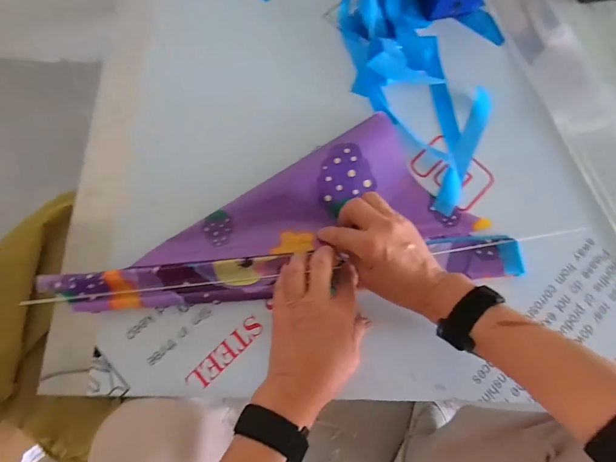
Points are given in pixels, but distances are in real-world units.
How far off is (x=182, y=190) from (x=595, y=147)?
1.743ft

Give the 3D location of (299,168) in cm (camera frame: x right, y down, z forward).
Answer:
(-1.0, -7.5, 45.4)

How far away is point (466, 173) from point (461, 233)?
79mm

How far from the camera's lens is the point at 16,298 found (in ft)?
1.555

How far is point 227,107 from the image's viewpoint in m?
0.522

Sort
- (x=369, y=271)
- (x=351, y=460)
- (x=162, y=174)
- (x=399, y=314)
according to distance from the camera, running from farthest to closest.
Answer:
(x=351, y=460) > (x=162, y=174) > (x=399, y=314) > (x=369, y=271)

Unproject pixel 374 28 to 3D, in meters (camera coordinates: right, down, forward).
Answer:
(0.087, -0.264, 0.497)

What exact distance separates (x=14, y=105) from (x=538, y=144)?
139.0 centimetres

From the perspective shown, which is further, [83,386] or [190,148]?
[190,148]

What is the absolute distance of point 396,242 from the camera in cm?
36.9

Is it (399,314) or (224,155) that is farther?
(224,155)

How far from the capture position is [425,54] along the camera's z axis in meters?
0.501

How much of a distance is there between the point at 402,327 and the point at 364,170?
18.9cm

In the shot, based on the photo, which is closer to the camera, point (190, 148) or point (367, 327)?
point (367, 327)

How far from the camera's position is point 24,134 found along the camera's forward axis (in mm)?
1185

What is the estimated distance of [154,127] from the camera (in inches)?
18.90

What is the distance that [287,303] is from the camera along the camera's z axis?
372mm

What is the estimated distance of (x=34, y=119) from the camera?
1202mm

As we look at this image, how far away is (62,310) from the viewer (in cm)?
41.3

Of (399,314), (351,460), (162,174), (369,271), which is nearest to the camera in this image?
(369,271)

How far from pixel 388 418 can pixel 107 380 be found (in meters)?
0.691

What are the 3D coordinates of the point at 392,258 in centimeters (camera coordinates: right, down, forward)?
(8.1, 2.6, 36.4)

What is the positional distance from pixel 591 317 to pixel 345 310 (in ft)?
0.944
